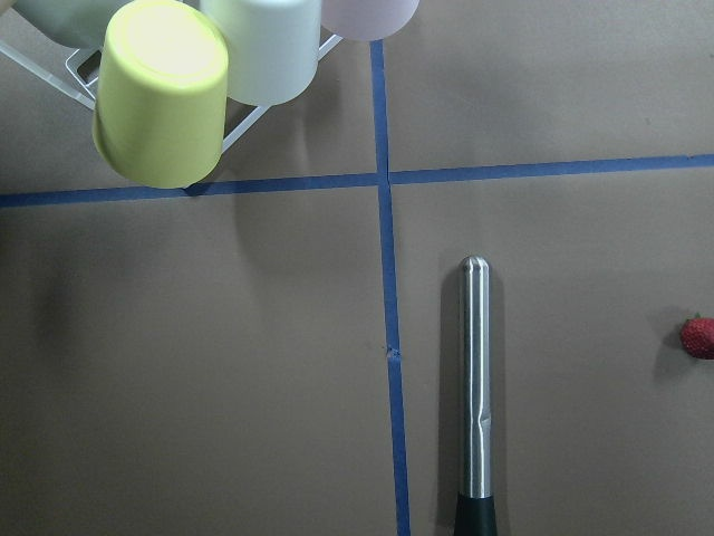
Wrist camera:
How far do you reckon the point at (74, 63) is from the point at (579, 155)?
(A) 3.9 centimeters (B) 18.3 centimeters (C) 39.5 centimeters (D) 8.4 centimeters
Answer:
(C)
Is the point at (498, 516) out past 30 centimeters from the camera?
(A) Yes (B) No
Answer:
(A)
how far apart the point at (562, 216) and the point at (498, 516)
(A) 12.4 centimeters (B) 23.2 centimeters
Answer:
(B)
